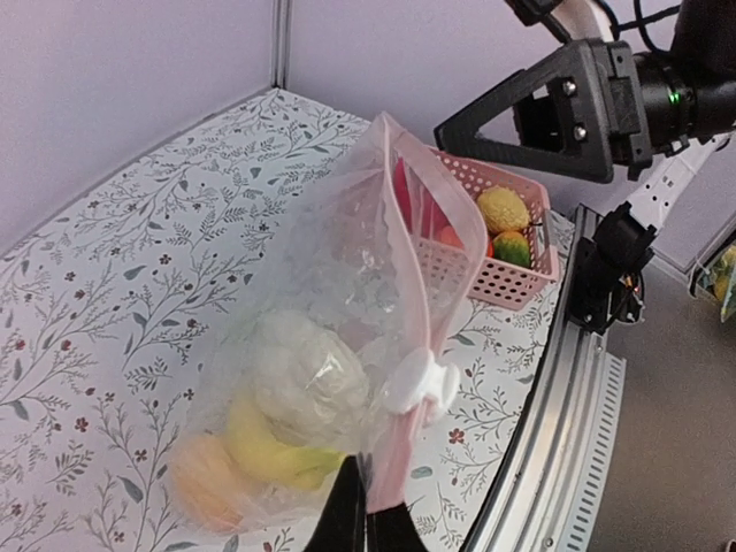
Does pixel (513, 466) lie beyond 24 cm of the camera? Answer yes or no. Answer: yes
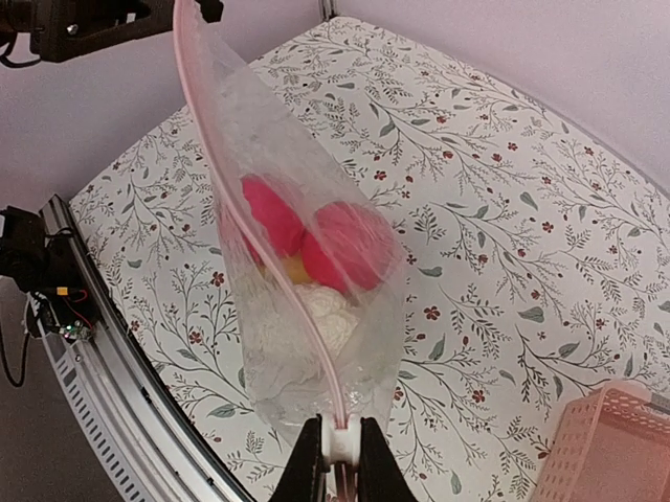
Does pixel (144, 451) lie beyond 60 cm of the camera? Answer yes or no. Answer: no
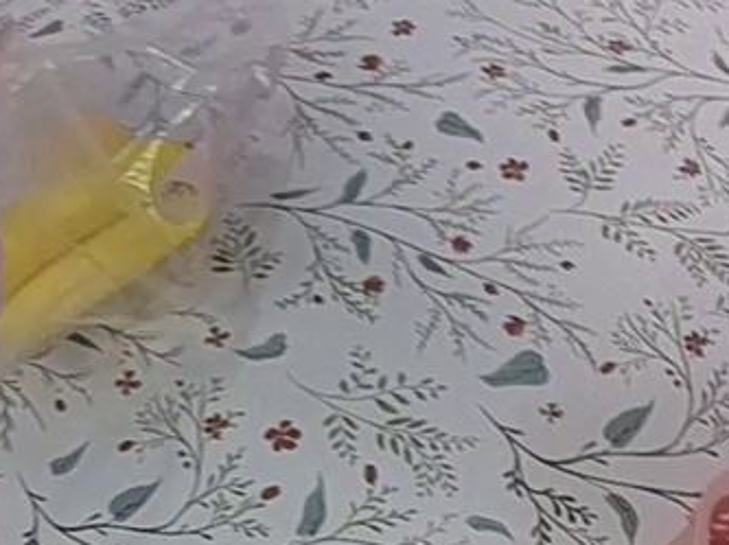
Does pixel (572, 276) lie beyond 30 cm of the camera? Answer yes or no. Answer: yes
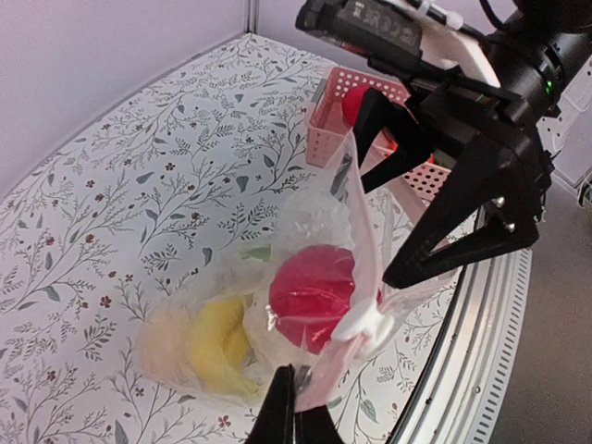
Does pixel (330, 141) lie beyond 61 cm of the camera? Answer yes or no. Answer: no
